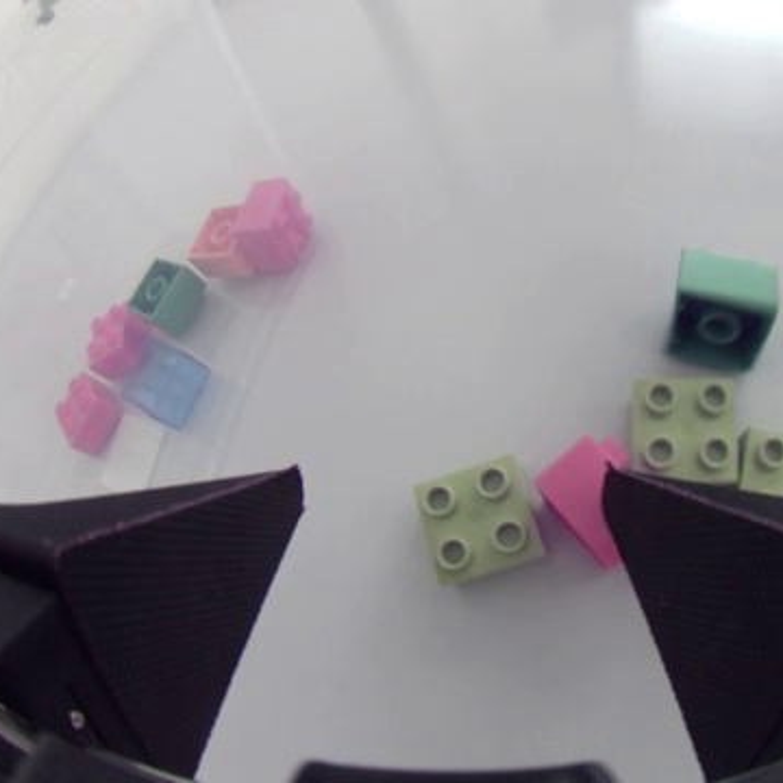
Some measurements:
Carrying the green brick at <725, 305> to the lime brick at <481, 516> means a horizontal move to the left in the frame.
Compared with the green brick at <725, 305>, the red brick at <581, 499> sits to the left in the photo.
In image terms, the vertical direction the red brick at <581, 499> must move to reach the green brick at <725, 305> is up.
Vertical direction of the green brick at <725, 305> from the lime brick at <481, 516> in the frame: up
